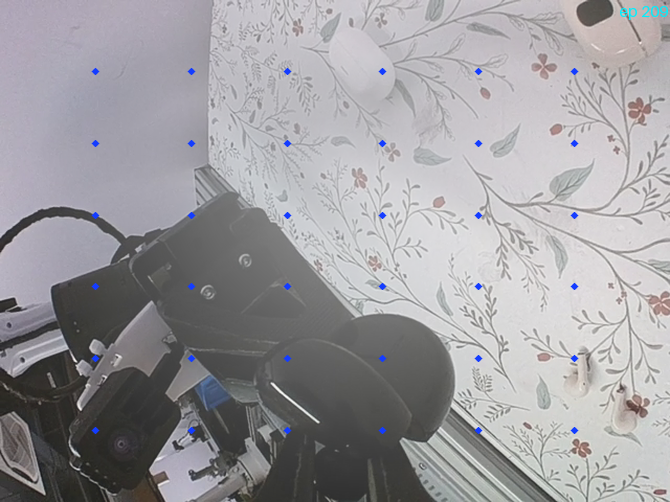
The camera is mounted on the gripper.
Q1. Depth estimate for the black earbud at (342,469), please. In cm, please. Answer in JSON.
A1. {"value_cm": 7.1}

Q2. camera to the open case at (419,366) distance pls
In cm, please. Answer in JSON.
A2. {"value_cm": 9.4}

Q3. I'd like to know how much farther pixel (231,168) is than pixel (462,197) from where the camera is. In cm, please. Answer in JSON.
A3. {"value_cm": 27.5}

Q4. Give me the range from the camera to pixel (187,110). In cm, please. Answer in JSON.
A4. {"value_cm": 56.6}

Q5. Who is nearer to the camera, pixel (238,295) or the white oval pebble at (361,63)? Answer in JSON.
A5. {"value": "pixel (238,295)"}

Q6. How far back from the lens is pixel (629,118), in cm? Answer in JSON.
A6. {"value_cm": 12.9}

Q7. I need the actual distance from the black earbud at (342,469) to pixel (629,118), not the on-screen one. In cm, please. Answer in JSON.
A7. {"value_cm": 19.5}

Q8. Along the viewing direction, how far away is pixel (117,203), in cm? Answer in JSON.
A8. {"value_cm": 57.5}

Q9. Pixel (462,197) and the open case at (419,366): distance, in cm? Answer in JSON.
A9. {"value_cm": 16.4}

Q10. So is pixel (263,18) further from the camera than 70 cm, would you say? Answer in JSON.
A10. {"value": false}

